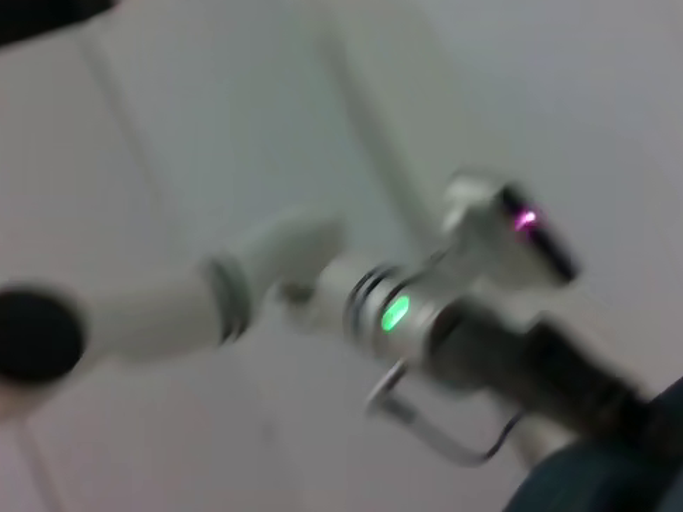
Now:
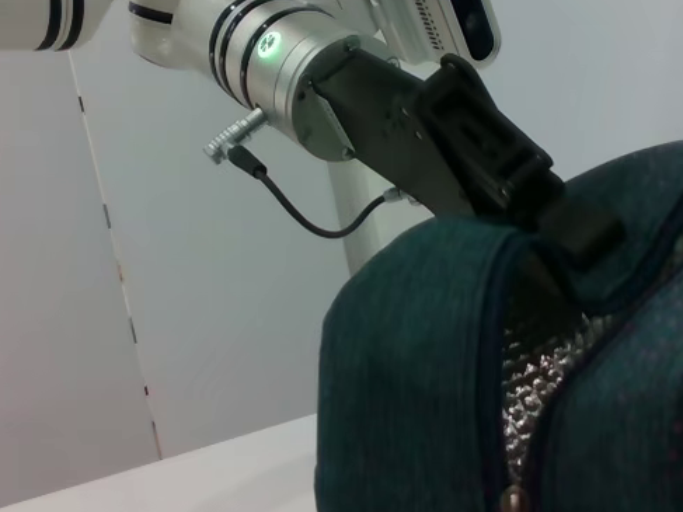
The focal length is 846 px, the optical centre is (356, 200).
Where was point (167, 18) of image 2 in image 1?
[308, 296]
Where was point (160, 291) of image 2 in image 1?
[334, 504]
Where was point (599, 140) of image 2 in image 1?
out of view
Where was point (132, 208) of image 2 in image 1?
[292, 429]
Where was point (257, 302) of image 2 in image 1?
[426, 495]
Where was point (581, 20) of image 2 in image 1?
[654, 180]
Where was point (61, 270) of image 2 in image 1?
[240, 503]
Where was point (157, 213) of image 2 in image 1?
[315, 429]
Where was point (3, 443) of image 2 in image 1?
out of view
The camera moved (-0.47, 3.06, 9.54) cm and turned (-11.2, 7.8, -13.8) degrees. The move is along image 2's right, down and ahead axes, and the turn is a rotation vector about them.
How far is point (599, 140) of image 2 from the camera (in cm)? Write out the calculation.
Same point in image 1: out of view, so can't triangulate
Estimated depth ≈ 72.2 cm
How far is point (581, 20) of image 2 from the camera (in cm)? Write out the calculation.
Same point in image 1: (654, 180)
Lens distortion: small
Without the rotation = (654, 180) rotated by (11.2, -7.8, 13.8) degrees = (550, 74)
Shift in y = 74 - 20 = 54 px
Pixels from centre = 74 - 200 = -126 px
Depth = (focal length · move down - pixels from centre · move ahead) / shift = (846 · 3.06 - (-126) · 9.54) / 54 = (2588.76 - (-1202.04)) / 54 = 3790.8 / 54 = 70.2 cm
